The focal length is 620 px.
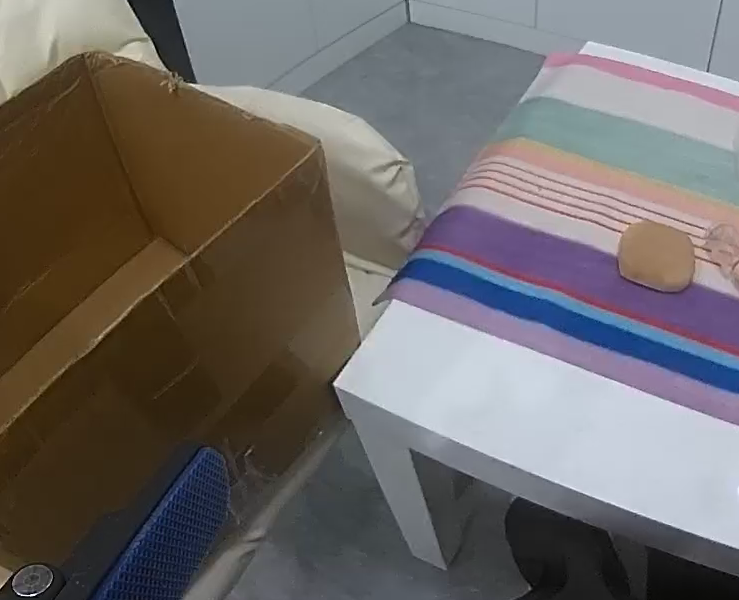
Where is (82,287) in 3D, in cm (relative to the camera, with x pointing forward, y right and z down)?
(55.9, -28.5, -0.9)

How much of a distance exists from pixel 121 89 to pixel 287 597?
0.658m

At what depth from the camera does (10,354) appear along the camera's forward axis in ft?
1.698

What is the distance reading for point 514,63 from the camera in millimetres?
1503

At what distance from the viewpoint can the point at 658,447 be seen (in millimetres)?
353

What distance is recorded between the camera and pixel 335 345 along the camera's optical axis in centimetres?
41.8

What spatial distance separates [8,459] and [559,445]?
0.312 m

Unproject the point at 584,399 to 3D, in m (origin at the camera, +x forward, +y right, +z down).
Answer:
(0.385, 0.141, 0.067)

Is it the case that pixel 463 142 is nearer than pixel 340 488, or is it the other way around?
pixel 340 488

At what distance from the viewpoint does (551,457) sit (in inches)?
14.35

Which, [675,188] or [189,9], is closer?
[675,188]

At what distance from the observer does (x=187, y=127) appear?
40.9cm

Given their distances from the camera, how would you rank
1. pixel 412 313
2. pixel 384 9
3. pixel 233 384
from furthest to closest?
pixel 384 9 → pixel 412 313 → pixel 233 384

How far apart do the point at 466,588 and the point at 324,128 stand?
594 millimetres

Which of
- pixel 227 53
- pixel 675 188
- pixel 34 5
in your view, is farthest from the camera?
pixel 227 53

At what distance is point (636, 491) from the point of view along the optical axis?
339 mm

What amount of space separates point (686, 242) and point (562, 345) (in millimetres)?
139

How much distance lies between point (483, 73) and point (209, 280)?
137.4 centimetres

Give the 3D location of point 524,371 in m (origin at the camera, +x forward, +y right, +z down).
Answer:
(0.406, 0.104, 0.049)

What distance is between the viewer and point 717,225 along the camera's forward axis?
45.4 cm

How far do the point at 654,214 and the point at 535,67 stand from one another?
3.760 feet

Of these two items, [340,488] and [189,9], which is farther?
[189,9]

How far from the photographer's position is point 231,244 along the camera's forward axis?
288mm
